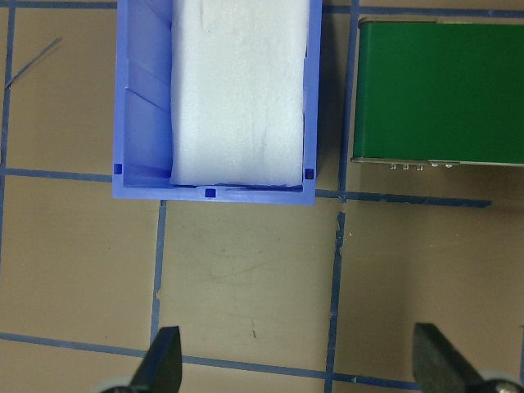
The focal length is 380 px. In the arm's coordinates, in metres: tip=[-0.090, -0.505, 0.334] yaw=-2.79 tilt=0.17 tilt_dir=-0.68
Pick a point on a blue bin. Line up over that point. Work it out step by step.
Blue bin: at (142, 155)
Spot straight below the gripper: (299, 249)
Error right in the image ~ -0.167 m
Error up in the image ~ 0.116 m
Image right, in the arm's axes = (cos(yaw), sin(yaw)) = (cos(-2.79), sin(-2.79)) = (-0.939, -0.344)
Image up, in the arm's axes = (-sin(yaw), cos(yaw)) = (0.344, -0.939)
Move = error right * image right + error up * image up = -0.167 * (-0.939, -0.344) + 0.116 * (0.344, -0.939) = (0.197, -0.051) m
Target = tip + move = (-0.090, -0.505) + (0.197, -0.051) = (0.107, -0.556) m
Distance to move = sqrt(0.197**2 + (-0.051)**2) = 0.203 m
Lined up to begin with (within 0.02 m)? 0.203 >= 0.02, so no
